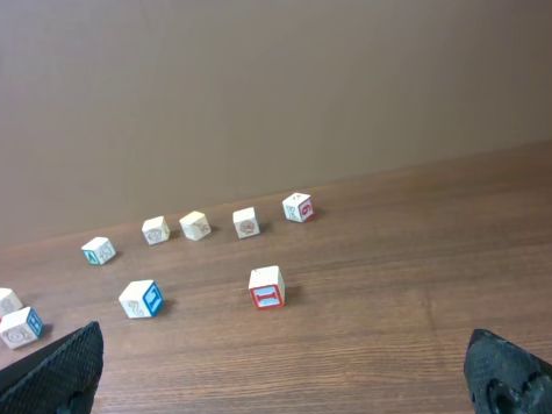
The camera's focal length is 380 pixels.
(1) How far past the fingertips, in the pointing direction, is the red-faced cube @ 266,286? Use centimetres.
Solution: about 23.9 cm
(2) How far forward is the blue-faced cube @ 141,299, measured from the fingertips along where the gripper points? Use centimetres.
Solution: about 25.6 cm
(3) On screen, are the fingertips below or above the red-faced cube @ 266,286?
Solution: below
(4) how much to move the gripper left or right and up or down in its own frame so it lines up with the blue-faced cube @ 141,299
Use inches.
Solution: 6.2 in left, 7.4 in down
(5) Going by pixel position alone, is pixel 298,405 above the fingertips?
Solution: no
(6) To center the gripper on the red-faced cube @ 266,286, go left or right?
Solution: left
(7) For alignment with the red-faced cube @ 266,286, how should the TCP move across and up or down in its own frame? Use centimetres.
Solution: 2.0 cm left, 15.7 cm down
